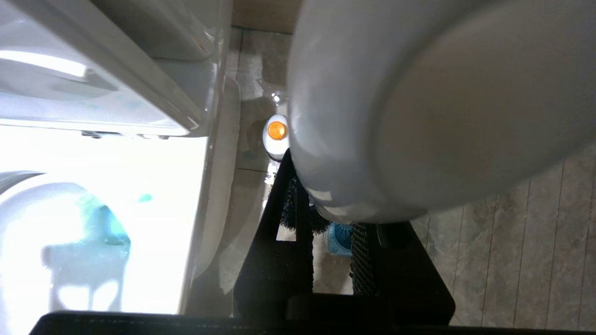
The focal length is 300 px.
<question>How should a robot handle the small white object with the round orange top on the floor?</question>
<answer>Grip it gently by its sides and keep it upright in case it holds liquid.</answer>
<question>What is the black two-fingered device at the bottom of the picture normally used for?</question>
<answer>Gripping and holding objects</answer>
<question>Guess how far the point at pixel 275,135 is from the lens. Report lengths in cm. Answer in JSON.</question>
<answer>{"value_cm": 51.4}</answer>
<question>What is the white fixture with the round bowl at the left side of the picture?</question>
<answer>A toilet</answer>
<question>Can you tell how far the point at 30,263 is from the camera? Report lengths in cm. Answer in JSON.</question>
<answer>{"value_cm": 47.9}</answer>
